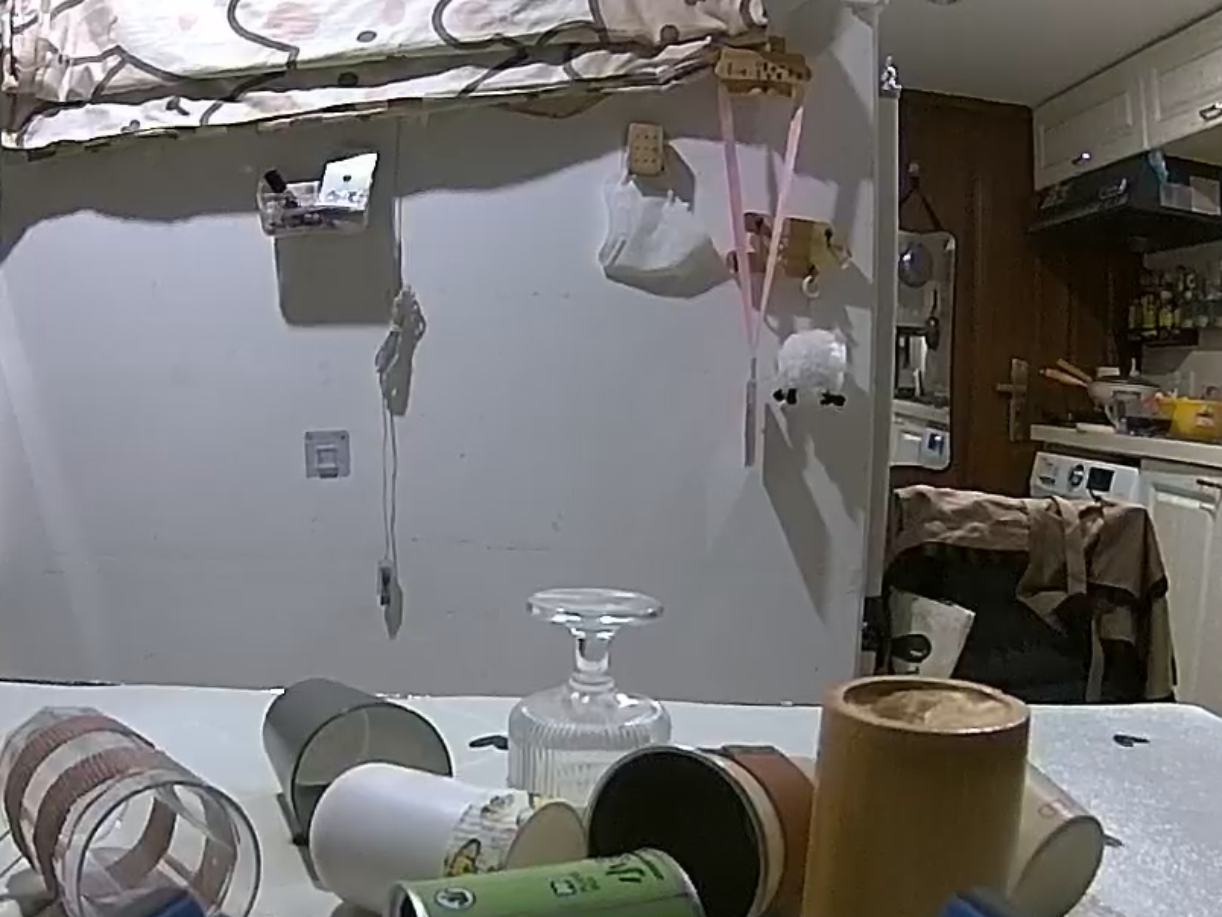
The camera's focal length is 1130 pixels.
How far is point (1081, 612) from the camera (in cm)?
141.2
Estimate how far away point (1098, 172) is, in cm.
273.5
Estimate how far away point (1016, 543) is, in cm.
139.8
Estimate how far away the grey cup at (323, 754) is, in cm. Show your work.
Actual size ≈ 6.8 cm
Endpoints: (276, 779), (410, 710)
Apparent size = √((410 − 276)² + (779 − 710)²) = 151 px
Distance = focal length × actual size / apparent size = 1130 × 6.8 / 151 = 50.9 cm
